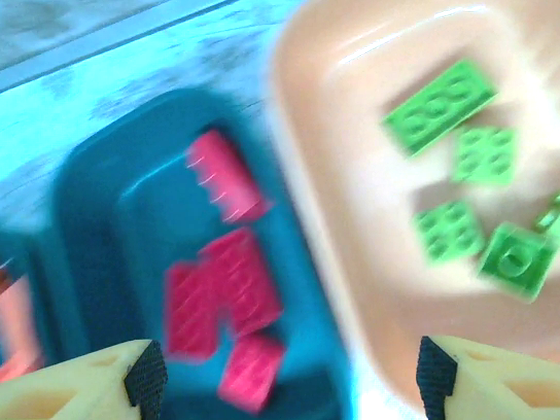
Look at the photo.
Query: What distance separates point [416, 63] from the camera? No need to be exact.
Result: 26 cm or so.
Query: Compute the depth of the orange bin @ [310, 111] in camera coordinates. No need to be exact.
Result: Depth: 27 cm.
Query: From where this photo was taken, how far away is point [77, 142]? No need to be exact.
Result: Its depth is about 36 cm.
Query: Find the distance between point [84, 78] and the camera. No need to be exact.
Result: The camera is 37 cm from point [84, 78].
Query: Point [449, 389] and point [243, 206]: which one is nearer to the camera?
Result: The closer one is point [449, 389].
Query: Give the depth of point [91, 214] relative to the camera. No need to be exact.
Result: It's about 31 cm away.
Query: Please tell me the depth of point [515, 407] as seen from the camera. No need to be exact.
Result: Approximately 6 cm.
